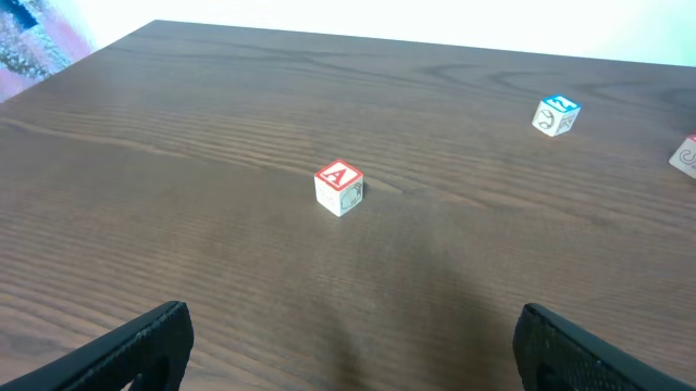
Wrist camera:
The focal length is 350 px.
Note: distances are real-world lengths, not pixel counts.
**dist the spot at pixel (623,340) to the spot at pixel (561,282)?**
That's roughly 4.7 centimeters.

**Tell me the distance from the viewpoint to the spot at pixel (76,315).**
Depth: 23.8 centimeters.

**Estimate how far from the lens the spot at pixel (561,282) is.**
It's roughly 25.2 centimeters from the lens.

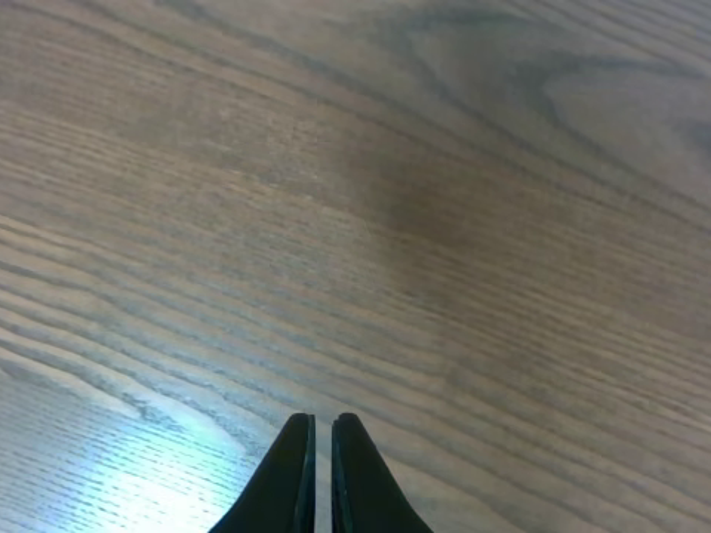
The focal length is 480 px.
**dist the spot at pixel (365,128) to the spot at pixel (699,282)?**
That's roughly 21.0 centimeters.

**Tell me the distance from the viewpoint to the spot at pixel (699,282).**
Depth: 28.7 centimeters.

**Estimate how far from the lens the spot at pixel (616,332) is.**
It's roughly 27.9 centimeters from the lens.

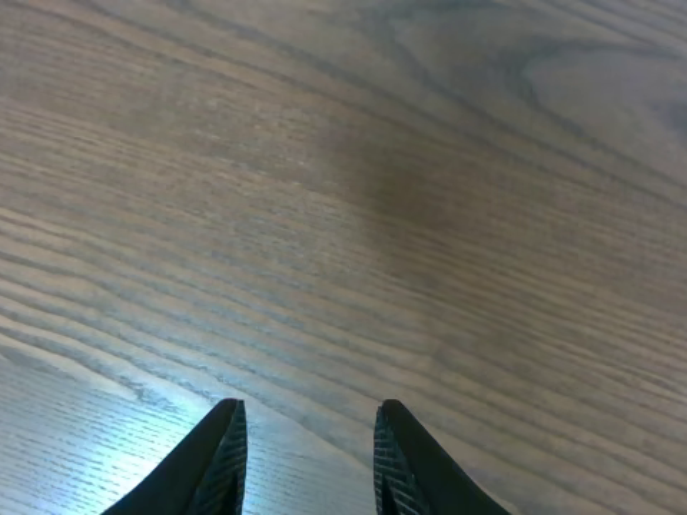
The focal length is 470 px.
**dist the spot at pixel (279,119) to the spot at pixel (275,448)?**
That's roughly 18.6 centimeters.

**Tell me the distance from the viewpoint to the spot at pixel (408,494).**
Depth: 6.8 centimeters.

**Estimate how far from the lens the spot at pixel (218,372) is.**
It's roughly 25.3 centimeters from the lens.

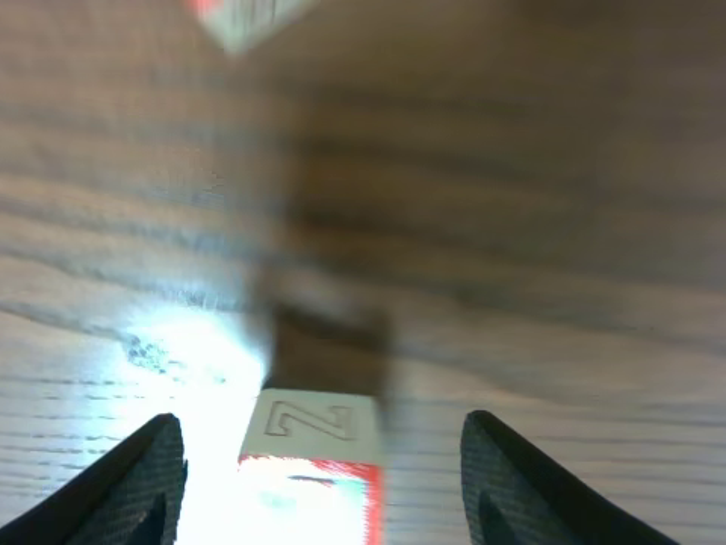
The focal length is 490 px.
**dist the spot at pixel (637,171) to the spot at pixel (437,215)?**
That's roughly 4.7 centimeters.

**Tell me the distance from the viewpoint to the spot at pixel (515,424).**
Depth: 13.0 centimeters.

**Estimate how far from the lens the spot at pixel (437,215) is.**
It's roughly 11.8 centimeters from the lens.

